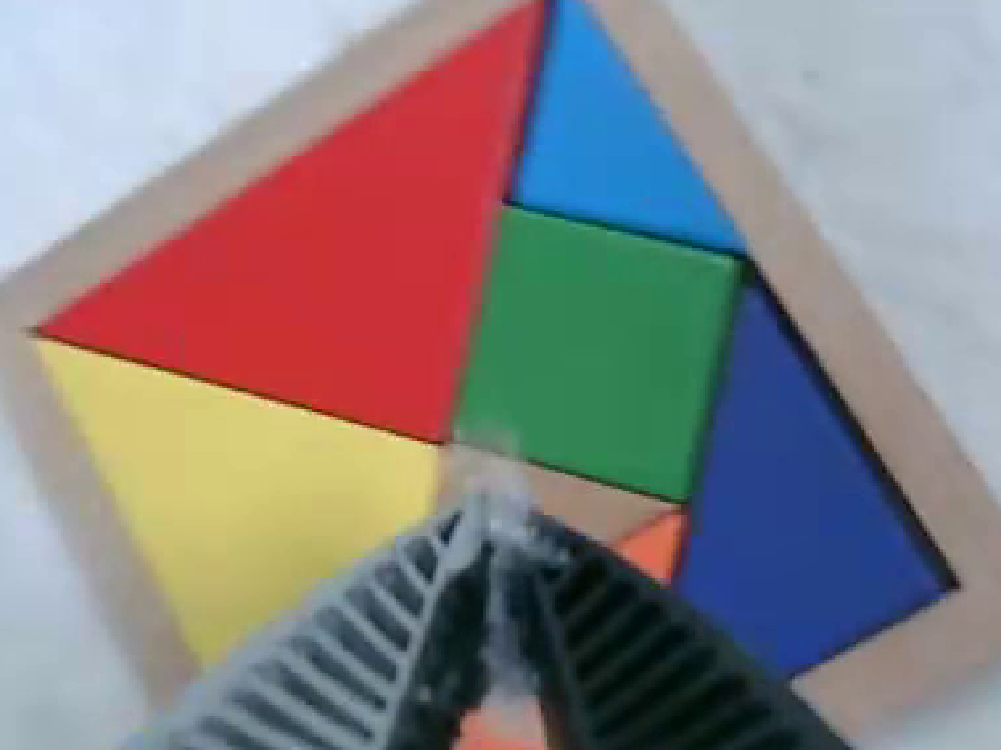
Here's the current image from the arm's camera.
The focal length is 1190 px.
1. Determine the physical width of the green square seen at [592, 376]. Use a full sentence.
Width-wise, the green square seen at [592, 376] comes in at 35 mm.
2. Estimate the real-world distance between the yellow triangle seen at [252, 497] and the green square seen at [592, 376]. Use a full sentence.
Between the yellow triangle seen at [252, 497] and the green square seen at [592, 376], the distance is 54 mm.
